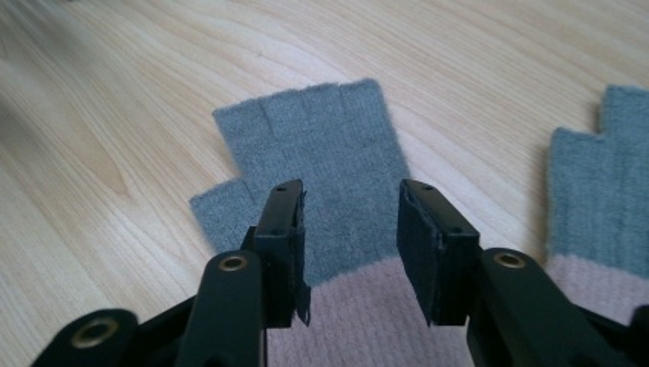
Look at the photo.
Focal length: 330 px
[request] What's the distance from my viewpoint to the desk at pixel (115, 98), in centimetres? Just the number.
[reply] 20.4
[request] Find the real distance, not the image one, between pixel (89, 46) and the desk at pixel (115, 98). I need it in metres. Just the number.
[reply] 0.051
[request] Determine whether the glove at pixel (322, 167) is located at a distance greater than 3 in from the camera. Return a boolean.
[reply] true
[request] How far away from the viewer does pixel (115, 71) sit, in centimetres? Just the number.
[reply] 21.1
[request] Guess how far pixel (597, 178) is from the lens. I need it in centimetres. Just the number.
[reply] 15.6
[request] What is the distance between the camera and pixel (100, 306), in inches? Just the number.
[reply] 6.3
